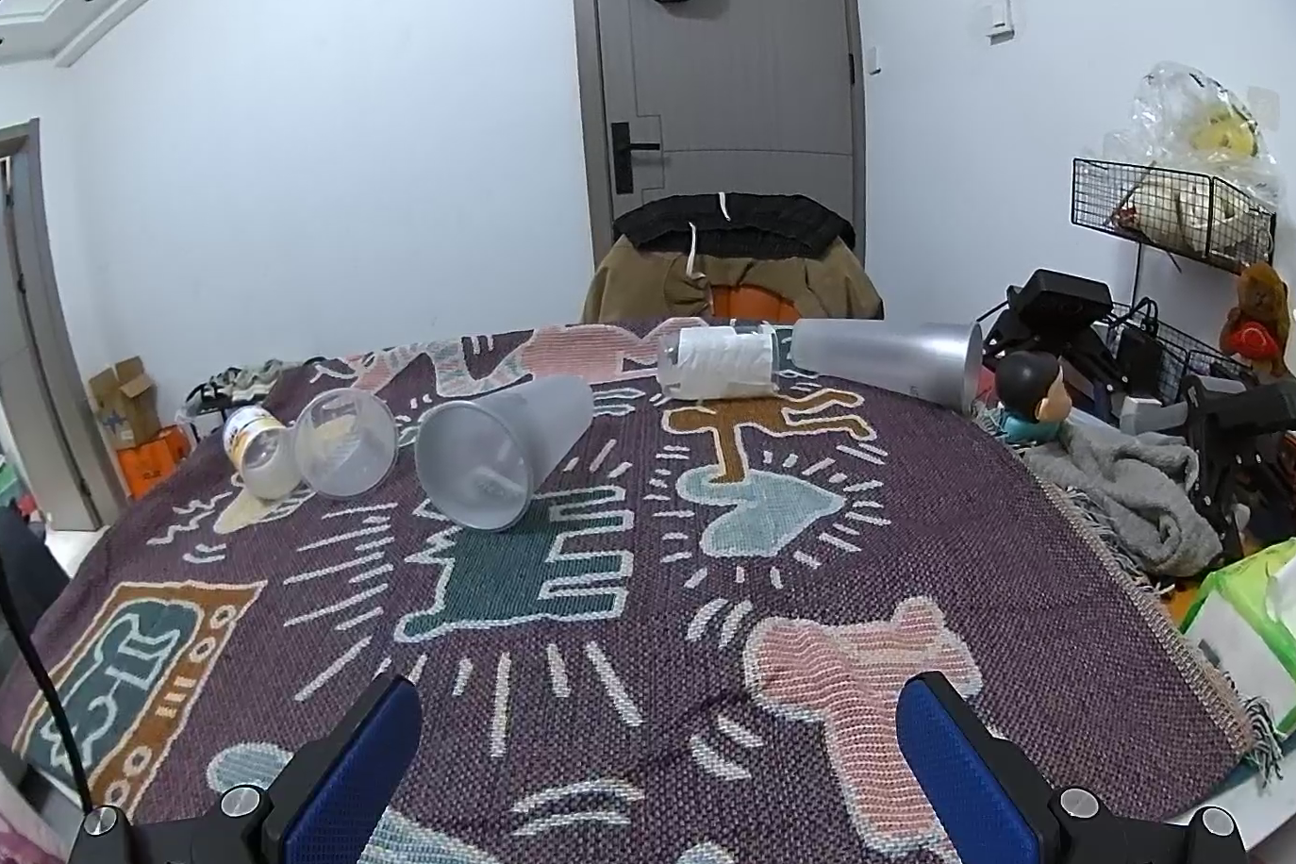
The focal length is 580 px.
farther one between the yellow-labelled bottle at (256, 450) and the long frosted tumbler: the long frosted tumbler
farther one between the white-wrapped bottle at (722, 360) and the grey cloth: the white-wrapped bottle
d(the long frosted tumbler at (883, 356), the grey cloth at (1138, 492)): 0.271 m
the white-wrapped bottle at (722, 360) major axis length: 0.102 m
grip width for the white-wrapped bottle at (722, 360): 0.065 m
